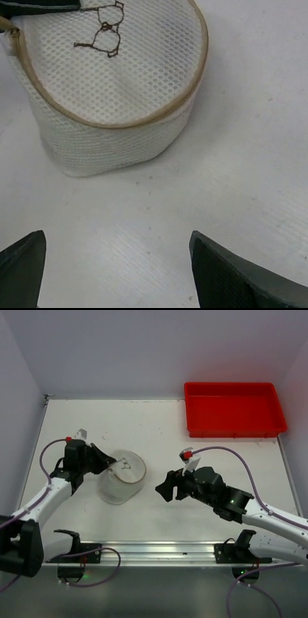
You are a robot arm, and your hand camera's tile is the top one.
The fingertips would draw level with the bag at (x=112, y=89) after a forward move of 15.0 cm.
